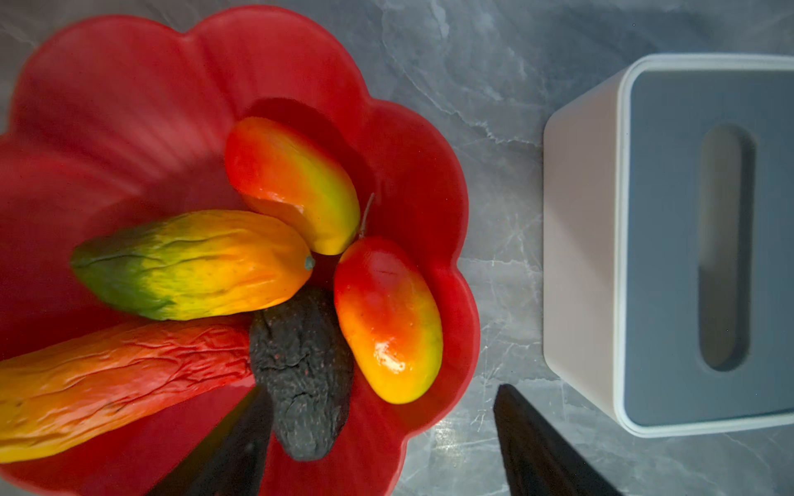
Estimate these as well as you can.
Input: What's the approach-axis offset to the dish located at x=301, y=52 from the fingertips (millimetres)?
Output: 96 millimetres along the approach axis.
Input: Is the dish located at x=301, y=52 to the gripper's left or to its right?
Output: That's left.
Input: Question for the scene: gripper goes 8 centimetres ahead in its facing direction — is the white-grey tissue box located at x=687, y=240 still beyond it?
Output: Nope
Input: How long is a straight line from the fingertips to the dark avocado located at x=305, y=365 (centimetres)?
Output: approx 5.8 centimetres
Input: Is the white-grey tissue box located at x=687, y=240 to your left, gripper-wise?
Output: Nope
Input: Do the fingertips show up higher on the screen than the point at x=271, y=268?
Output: Nope.
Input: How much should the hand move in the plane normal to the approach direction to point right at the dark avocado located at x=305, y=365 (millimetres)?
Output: To center the dark avocado located at x=305, y=365 on the tool axis, the gripper moves 39 millimetres to the left and 25 millimetres down.
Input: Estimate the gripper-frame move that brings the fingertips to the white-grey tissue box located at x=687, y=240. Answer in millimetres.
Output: Go 153 millimetres to the right, 24 millimetres up and 62 millimetres forward.
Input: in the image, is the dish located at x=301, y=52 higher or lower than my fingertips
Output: In the image, the dish located at x=301, y=52 appears higher than the fingertips.
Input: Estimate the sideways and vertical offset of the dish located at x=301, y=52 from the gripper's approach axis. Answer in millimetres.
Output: In the gripper frame, pointing the fingers straight at the dish located at x=301, y=52 calls for a shift of 39 millimetres to the left and 103 millimetres up.
